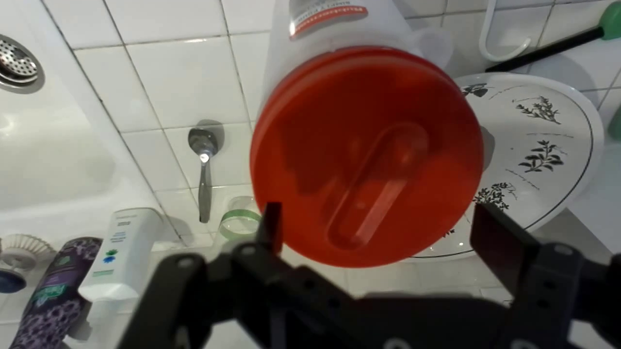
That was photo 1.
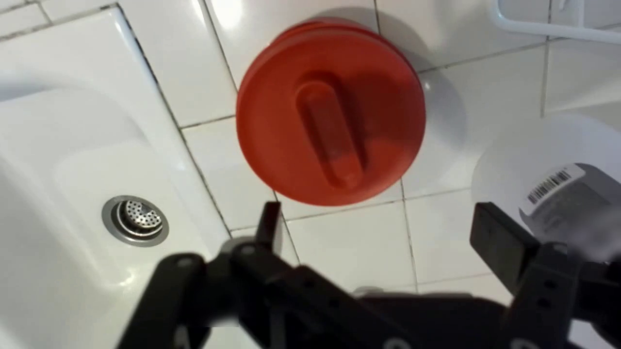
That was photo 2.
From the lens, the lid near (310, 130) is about 8 inches away.
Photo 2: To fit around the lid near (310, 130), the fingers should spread 5 inches.
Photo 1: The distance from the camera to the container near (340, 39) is 7 inches.
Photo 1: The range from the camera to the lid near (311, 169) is 7 inches.
